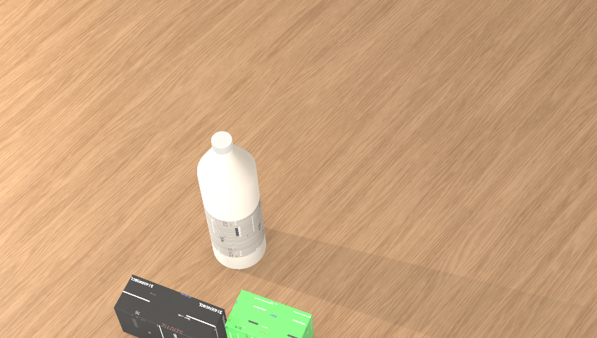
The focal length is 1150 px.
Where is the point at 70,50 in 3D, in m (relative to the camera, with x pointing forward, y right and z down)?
(2.131, -0.423, -0.220)

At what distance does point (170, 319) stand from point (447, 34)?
0.77m

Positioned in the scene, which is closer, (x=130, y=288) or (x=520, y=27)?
(x=130, y=288)

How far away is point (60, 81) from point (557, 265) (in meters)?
0.94

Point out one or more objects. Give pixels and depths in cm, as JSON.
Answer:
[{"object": "box", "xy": [166, 313], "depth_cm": 173.5}]

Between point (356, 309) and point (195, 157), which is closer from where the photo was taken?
point (356, 309)

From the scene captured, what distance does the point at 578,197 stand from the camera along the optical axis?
191.7cm

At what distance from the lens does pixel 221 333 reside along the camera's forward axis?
176.4cm

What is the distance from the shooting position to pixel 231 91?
6.776 ft

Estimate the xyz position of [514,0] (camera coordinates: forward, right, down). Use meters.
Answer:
(2.154, 0.407, -0.317)

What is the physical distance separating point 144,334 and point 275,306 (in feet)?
0.70

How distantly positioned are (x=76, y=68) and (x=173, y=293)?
55.9 cm

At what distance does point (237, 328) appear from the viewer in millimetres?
1730

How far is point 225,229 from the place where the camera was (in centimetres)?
176.3

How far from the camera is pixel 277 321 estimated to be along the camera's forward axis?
5.688 ft

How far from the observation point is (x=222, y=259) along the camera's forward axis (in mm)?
1859

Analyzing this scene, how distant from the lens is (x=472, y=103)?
203.0 cm

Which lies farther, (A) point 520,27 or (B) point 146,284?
(A) point 520,27
